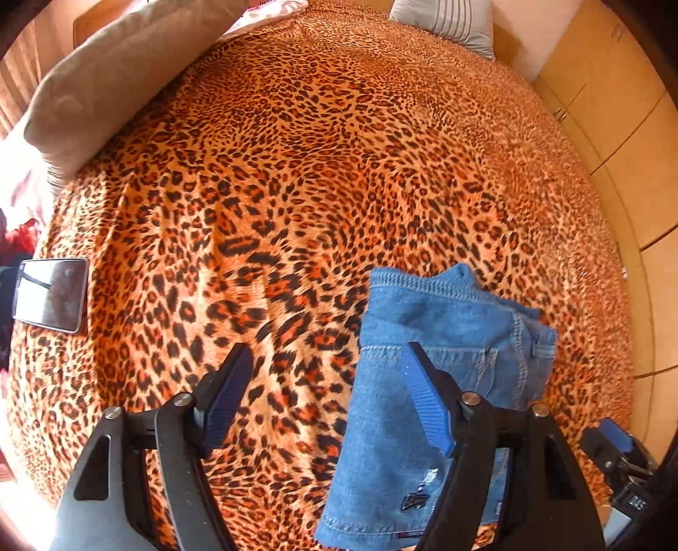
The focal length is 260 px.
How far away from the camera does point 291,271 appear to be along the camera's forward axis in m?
0.206

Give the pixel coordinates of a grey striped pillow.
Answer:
[448,18]

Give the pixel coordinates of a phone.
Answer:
[51,294]

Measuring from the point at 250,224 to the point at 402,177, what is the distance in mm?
168

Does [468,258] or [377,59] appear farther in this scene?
[377,59]

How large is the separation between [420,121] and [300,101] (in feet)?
0.552

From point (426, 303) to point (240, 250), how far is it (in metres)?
0.148

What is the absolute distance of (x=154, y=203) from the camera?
20.2 cm

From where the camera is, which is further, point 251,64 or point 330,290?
point 251,64

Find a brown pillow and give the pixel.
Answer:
(110, 85)

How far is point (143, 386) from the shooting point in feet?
0.518

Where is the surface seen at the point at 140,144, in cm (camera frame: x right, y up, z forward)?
(-22.1, 15.8, 21.7)

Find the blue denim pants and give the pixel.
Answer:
(389, 402)

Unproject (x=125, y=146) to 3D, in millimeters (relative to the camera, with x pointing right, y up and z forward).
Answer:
(-245, 160, 213)

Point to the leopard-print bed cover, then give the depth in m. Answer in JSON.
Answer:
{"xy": [318, 178], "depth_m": 0.239}

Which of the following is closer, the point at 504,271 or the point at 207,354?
the point at 207,354

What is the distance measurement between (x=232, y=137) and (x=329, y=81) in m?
0.183

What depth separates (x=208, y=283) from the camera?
190 millimetres

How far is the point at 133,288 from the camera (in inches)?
7.03

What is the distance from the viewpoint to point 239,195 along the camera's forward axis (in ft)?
0.723

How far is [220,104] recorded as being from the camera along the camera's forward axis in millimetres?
257

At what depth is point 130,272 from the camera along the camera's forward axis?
182 mm
